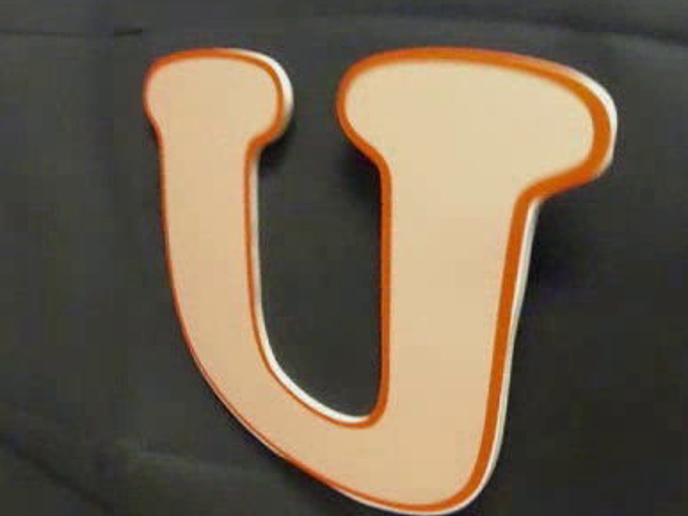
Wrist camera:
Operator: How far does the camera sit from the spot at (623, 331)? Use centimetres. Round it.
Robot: 24
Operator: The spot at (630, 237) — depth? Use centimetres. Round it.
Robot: 23
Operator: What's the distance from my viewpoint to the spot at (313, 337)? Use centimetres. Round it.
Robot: 34
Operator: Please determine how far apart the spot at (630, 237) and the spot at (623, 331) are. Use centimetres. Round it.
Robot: 5
